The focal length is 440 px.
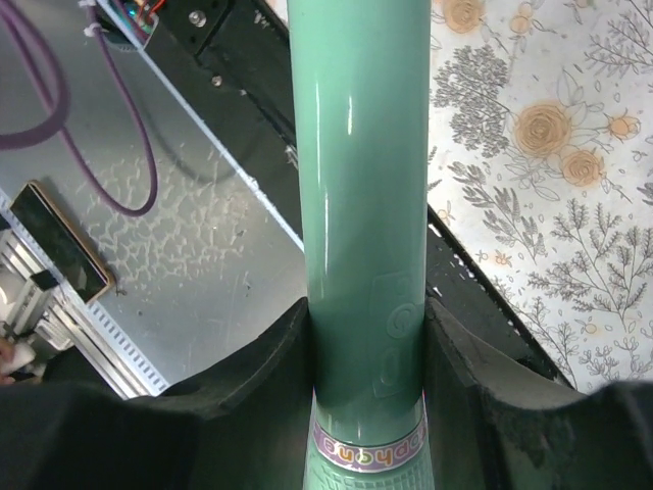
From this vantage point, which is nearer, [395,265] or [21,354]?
[395,265]

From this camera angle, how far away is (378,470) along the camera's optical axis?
4.93 inches

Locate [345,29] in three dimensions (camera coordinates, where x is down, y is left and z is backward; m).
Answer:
(-0.047, -0.004, -0.096)

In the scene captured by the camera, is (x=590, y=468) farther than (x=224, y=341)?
No

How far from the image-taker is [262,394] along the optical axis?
3.01 inches

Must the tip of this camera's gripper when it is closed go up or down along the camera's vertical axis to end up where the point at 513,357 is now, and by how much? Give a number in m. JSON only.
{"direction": "down", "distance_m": 0.085}

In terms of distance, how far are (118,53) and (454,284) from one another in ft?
1.356

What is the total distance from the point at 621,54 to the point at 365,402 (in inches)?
11.99

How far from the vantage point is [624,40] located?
0.278 m

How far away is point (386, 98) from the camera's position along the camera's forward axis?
0.099m

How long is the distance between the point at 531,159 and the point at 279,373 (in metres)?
0.310

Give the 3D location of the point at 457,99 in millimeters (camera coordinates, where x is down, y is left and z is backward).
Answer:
(-115, -104, -341)

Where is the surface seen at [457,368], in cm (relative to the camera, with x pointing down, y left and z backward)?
(2.3, -2.5, -8.2)

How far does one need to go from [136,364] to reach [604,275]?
24.38 inches

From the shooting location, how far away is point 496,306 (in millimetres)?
385

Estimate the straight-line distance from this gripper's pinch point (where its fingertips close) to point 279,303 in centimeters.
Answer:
36.1

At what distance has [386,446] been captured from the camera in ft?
0.406

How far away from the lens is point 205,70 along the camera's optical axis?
1.426 feet

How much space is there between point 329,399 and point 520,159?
0.281m

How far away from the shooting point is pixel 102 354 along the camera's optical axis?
0.700 metres

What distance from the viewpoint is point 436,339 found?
101 mm

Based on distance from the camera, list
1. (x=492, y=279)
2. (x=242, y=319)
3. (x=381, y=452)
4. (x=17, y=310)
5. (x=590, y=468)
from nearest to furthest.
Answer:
1. (x=590, y=468)
2. (x=381, y=452)
3. (x=492, y=279)
4. (x=242, y=319)
5. (x=17, y=310)

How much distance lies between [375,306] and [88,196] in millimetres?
565

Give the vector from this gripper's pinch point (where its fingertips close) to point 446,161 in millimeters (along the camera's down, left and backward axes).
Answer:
(-90, -86, -213)

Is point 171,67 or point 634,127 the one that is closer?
point 634,127

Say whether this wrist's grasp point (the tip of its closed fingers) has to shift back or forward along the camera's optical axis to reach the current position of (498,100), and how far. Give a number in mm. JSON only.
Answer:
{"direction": "forward", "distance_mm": 179}

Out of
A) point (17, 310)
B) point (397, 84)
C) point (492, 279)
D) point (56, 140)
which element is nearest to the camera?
point (397, 84)
